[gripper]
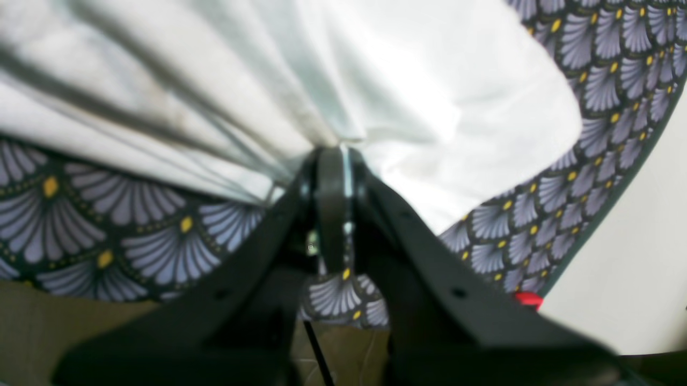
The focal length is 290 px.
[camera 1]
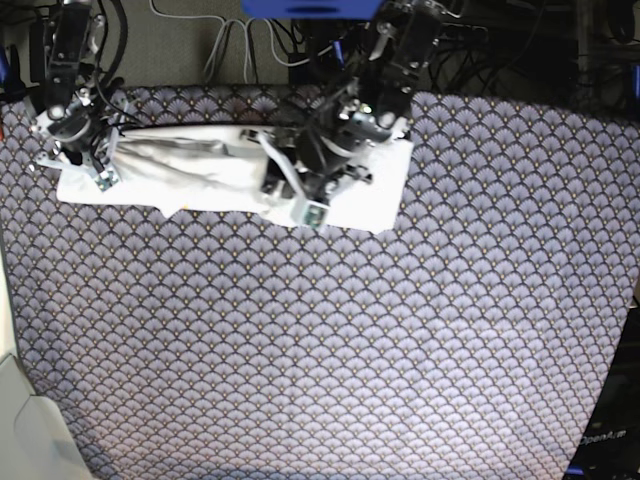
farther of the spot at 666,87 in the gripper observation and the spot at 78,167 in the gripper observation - the spot at 666,87 in the gripper observation
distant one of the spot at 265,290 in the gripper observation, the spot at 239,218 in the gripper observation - the spot at 239,218 in the gripper observation
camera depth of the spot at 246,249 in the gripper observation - 72 mm
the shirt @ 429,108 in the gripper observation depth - 114 mm
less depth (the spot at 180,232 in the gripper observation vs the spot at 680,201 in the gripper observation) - the spot at 180,232 in the gripper observation
